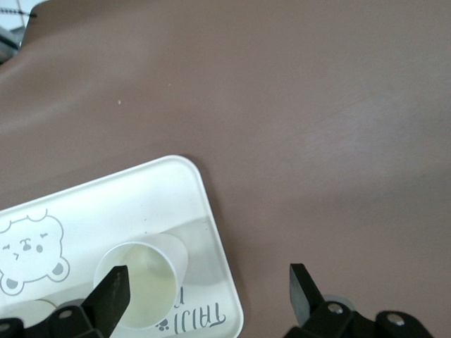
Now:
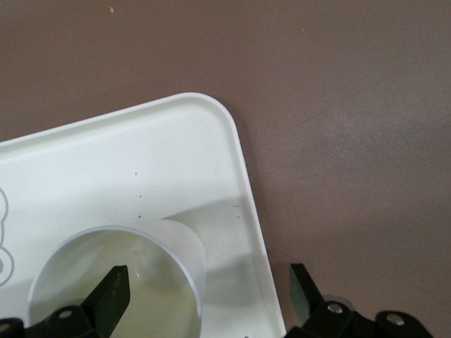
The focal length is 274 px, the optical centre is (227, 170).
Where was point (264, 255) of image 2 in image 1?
[222, 252]
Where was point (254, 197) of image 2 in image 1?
[213, 216]
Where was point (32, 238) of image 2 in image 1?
[80, 250]
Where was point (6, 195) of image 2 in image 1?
[62, 224]
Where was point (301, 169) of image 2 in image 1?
[243, 197]
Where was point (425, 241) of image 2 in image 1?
[323, 237]
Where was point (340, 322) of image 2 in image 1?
on the gripper
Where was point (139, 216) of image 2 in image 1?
[145, 232]
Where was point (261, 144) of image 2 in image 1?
[217, 183]
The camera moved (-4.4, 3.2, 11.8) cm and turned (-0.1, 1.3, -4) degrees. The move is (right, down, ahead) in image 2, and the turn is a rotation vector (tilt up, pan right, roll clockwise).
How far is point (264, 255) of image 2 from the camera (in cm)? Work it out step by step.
In image 1: (222, 252)
Lens distortion: small
Corrected for the turn = (222, 252) rotated by (0.1, -1.3, 4) degrees = (210, 251)
Shift in x = 210 - 264 = -54 px
Pixels from centre = 210 - 227 = -17 px
Depth = (focal length * move right - pixels from centre * move ahead) / shift = (274 * (-4.4) - (-17) * 11.8) / (-54) = (-1205.6 - (-200.6)) / (-54) = -1005 / (-54) = 18.6 cm
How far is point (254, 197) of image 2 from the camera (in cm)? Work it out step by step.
In image 1: (213, 216)
Lens distortion: small
Corrected for the turn = (213, 216) rotated by (0.1, -1.3, 4) degrees = (204, 214)
Shift in x = 204 - 254 = -50 px
Pixels from centre = 204 - 227 = -23 px
Depth = (focal length * move right - pixels from centre * move ahead) / shift = (274 * (-4.4) - (-23) * 11.8) / (-50) = (-1205.6 - (-271.4)) / (-50) = -934.2 / (-50) = 18.7 cm
